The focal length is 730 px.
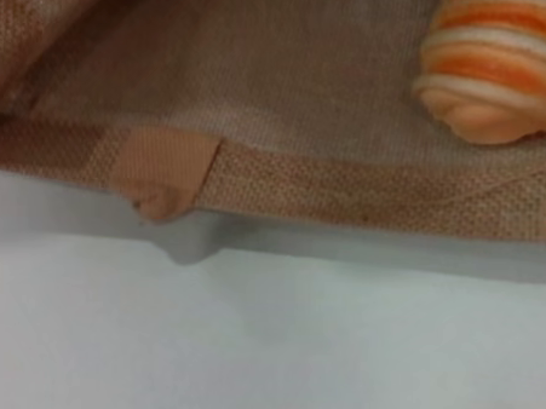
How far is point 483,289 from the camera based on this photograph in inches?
10.92

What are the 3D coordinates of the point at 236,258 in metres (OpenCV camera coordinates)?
(-0.015, 0.023, 0.306)

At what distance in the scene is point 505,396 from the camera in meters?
0.257

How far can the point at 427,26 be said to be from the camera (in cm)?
33.0

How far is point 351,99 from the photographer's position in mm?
318

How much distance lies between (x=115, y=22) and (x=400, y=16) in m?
0.144

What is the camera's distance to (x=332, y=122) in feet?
1.027

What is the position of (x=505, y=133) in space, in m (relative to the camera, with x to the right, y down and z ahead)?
(0.089, -0.027, 0.286)

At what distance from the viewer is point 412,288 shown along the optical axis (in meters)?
0.283

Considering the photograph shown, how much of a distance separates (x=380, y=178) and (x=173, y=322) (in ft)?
0.334

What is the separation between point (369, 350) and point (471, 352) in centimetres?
3.6

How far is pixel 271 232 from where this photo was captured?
1.009 ft

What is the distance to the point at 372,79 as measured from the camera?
1.053 feet

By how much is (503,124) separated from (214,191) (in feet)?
0.383

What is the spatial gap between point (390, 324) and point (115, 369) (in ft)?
0.359

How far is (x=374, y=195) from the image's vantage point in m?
0.292

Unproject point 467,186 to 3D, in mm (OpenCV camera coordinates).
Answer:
(74, -7, 284)

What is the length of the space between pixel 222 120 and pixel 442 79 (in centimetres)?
9.7
